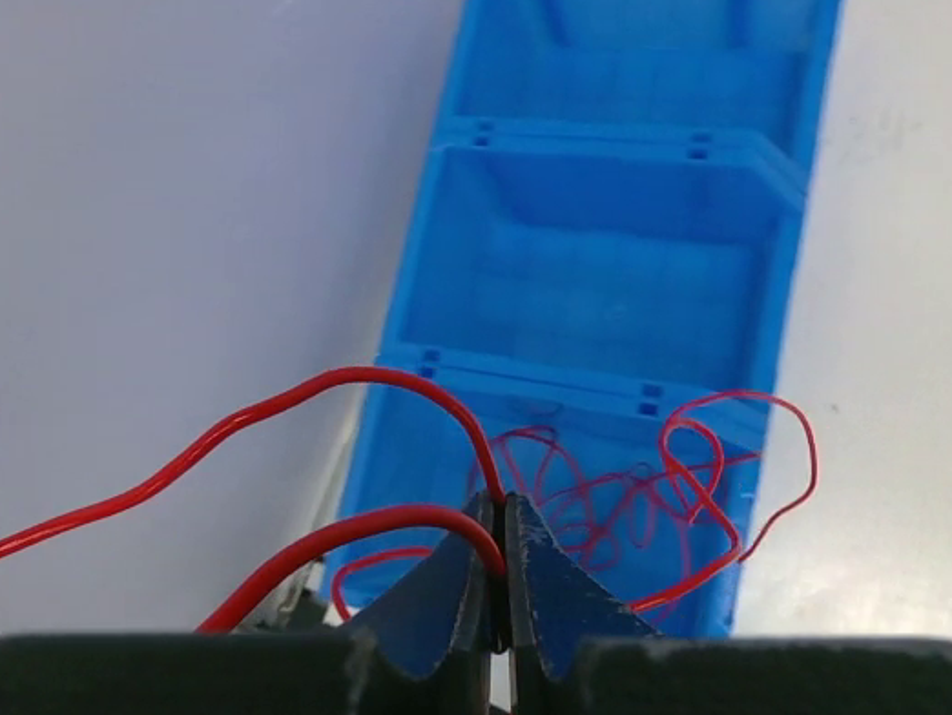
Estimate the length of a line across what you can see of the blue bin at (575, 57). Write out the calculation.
True size ≈ 24.2 cm
Edge pixels: (462, 27), (825, 78)
Apparent size = √((825 − 462)² + (78 − 27)²) = 367 px
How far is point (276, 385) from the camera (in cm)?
52.8
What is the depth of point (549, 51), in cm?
56.9
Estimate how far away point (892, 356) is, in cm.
46.6
